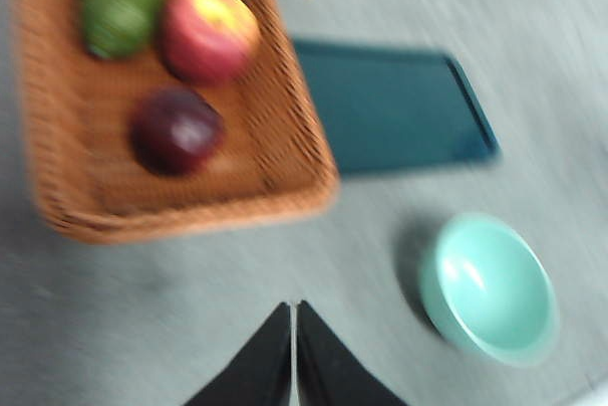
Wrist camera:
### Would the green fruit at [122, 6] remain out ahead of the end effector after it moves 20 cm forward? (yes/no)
yes

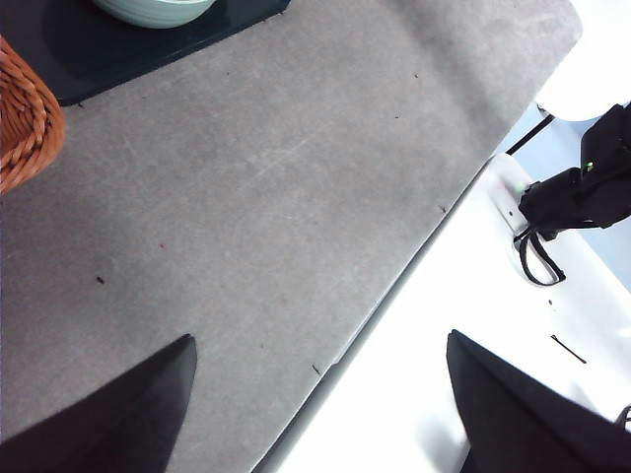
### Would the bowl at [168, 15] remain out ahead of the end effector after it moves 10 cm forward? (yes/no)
yes

